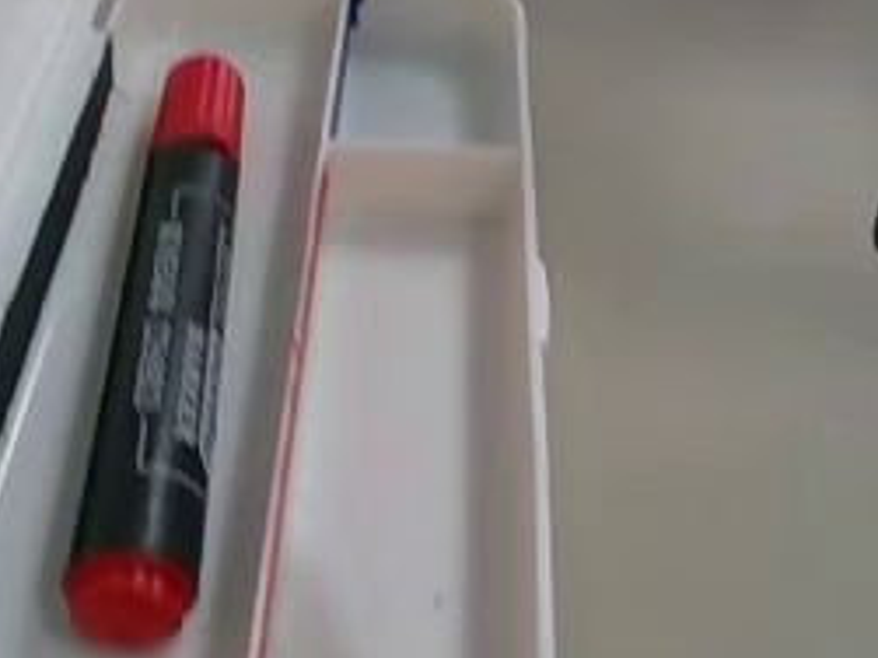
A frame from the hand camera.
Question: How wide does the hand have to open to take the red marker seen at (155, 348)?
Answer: In reality, the red marker seen at (155, 348) is 0.017 m wide.

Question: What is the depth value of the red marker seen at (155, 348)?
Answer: The red marker seen at (155, 348) sits 0.213 m from the camera.

